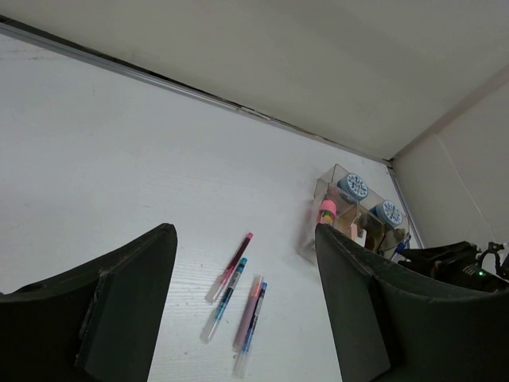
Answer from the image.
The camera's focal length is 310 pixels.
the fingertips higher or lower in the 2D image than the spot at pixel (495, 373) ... higher
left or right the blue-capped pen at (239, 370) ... left
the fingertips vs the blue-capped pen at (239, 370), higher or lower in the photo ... higher
